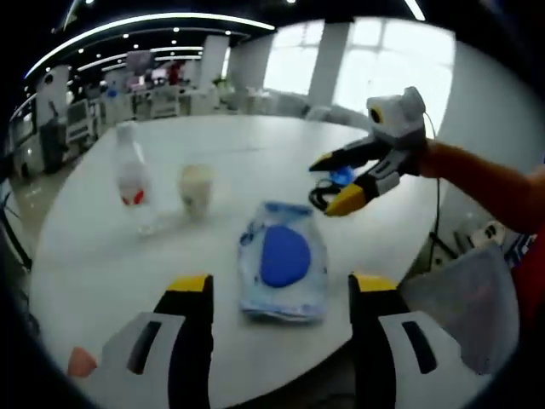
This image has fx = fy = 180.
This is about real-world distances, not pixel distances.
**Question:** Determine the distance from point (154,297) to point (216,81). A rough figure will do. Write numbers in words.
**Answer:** three thousand six hundred eighty-seven millimetres

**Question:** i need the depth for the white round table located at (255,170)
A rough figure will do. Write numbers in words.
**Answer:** four hundred seventy-five millimetres

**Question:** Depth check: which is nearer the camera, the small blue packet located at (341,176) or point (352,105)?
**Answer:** the small blue packet located at (341,176)

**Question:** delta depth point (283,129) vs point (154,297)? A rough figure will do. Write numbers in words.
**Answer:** seven hundred seventy-six millimetres

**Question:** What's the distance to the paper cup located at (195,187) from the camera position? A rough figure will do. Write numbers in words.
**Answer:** two hundred fifty-one millimetres

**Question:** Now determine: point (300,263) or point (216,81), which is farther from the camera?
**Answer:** point (216,81)

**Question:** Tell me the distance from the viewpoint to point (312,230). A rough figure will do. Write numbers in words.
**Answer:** three hundred nineteen millimetres

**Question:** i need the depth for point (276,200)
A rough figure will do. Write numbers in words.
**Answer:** three hundred eighty-three millimetres

